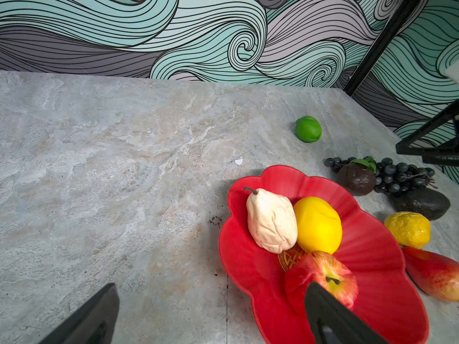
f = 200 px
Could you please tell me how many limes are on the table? There is one lime on the table.
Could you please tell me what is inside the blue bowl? The bowl is red, not blue; it holds fruit.
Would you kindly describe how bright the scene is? Evenly and brightly lit
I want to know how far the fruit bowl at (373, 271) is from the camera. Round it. 27 cm.
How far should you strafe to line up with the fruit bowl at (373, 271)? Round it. 22 cm right.
